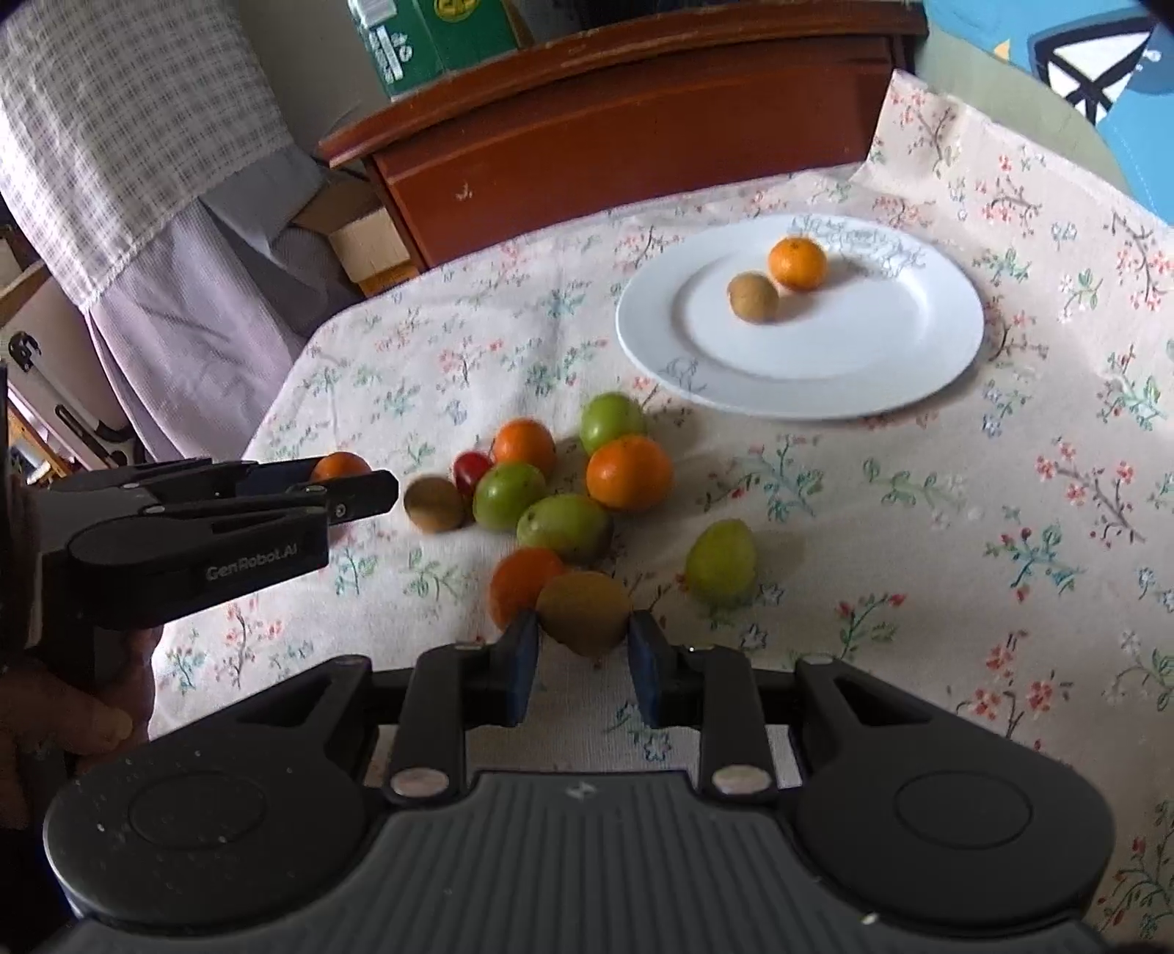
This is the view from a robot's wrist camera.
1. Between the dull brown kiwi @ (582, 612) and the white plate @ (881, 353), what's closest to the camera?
The dull brown kiwi is nearer the lens.
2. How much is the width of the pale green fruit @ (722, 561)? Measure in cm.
Close to 2.4 cm.
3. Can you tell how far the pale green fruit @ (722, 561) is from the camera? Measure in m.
The depth is 0.173 m.
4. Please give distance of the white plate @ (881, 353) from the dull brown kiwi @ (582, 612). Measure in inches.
7.8 in or so.
